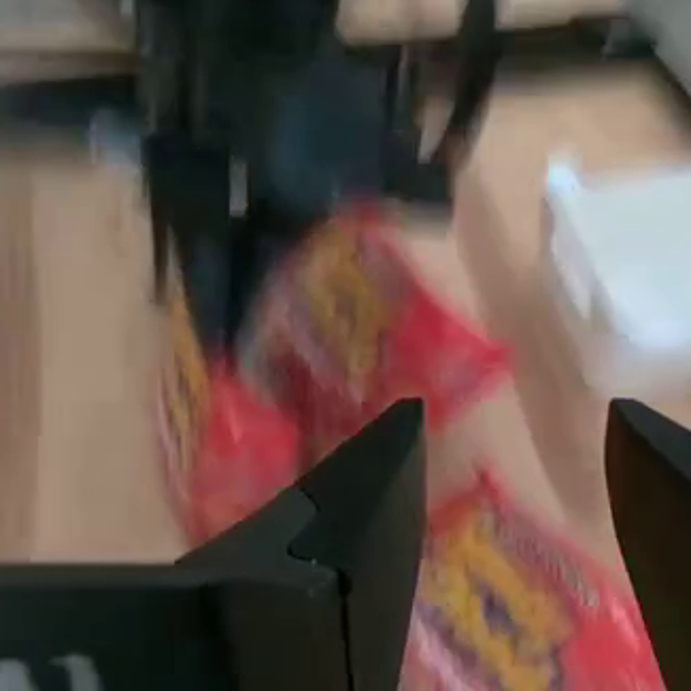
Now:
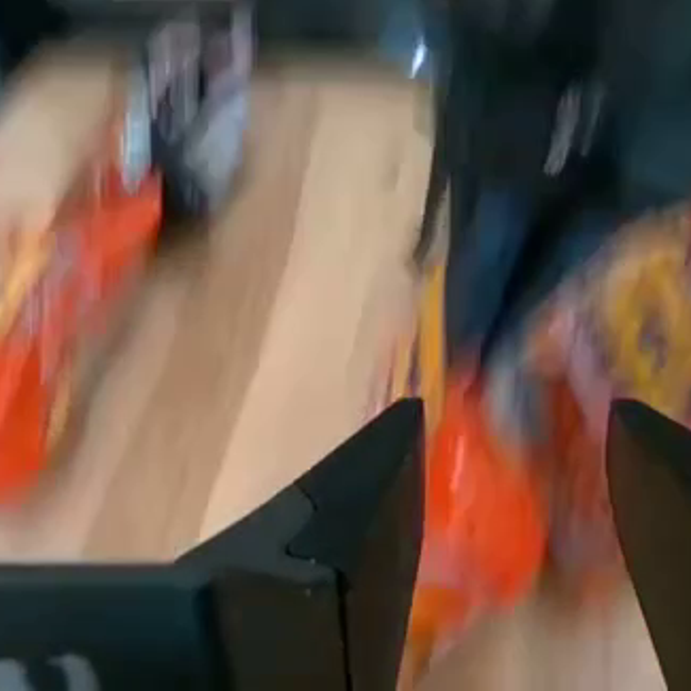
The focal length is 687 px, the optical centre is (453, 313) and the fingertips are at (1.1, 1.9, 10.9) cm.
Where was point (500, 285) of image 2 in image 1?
[224, 295]
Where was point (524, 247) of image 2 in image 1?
[232, 265]
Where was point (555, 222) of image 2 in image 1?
[249, 245]
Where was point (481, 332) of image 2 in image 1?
[222, 329]
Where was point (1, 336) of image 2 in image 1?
out of view
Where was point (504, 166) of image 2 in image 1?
[204, 220]
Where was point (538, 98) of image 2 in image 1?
[215, 170]
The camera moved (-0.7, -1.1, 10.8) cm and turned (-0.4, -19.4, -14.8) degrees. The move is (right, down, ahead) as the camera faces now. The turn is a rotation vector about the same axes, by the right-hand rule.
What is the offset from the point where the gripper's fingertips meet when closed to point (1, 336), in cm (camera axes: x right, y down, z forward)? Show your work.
Match in image 1: out of view, so can't triangulate
Estimated depth ≈ 27.4 cm
Right of the camera ≈ -18.3 cm
Down from the camera ≈ 1.0 cm
From the fingertips = (right, down, depth) - fingertips = (-18.3, 1.0, 27.4) - (1.1, 1.9, 10.9) = (-19.4, -0.9, 16.5) cm
Between the fingers? no
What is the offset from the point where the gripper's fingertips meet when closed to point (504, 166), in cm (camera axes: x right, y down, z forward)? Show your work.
Match in image 1: (204, 220)
Lens distortion: small, but there's too little parallax to triangulate reliably
Estimated depth ≈ 17.4 cm
Right of the camera = (x - centre x) × depth / focal length = (504 - 453) × 17.4 / 687 = 1.3 cm
Down from the camera = (y - centre y) × depth / focal length = (166 - 313) × 17.4 / 687 = -3.7 cm
From the fingertips = (right, down, depth) - fingertips = (1.3, -3.7, 17.4) - (1.1, 1.9, 10.9) = (0.2, -5.6, 6.5) cm
Between the fingers? no
